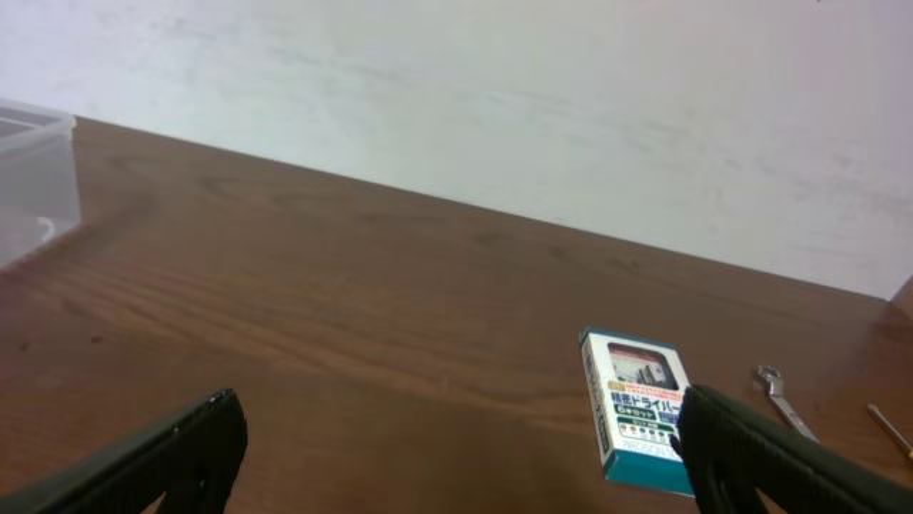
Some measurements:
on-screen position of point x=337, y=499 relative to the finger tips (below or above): below
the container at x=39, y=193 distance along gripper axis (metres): 0.272
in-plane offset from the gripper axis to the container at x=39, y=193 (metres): left 0.325 and down 0.034
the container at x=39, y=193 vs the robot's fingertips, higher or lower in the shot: higher
